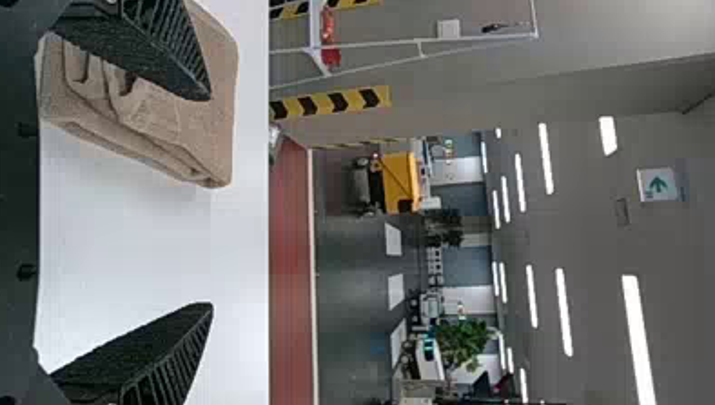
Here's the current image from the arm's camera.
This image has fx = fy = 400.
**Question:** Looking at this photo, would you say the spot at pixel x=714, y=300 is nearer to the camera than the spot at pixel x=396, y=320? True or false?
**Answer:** True

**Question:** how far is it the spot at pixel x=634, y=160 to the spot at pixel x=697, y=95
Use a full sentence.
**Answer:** The distance of the spot at pixel x=634, y=160 from the spot at pixel x=697, y=95 is about 1.12 m.

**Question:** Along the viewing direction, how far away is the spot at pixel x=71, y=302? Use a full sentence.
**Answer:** The estimated depth of the spot at pixel x=71, y=302 from the camera is 0.30 m.

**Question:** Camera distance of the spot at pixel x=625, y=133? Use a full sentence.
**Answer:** The distance between the camera and the spot at pixel x=625, y=133 comes out to 3.46 m.

